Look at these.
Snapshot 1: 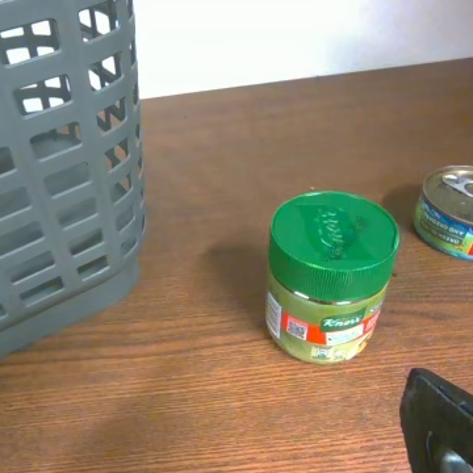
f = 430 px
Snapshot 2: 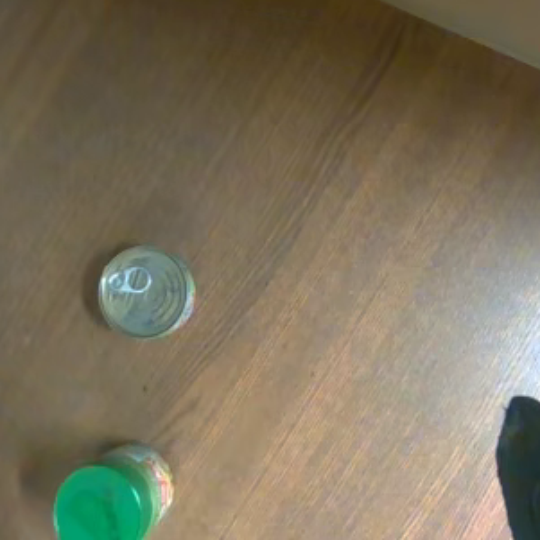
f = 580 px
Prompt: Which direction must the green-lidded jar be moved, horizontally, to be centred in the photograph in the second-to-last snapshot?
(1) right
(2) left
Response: 2

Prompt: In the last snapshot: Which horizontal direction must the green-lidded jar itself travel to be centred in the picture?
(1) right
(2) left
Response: 1

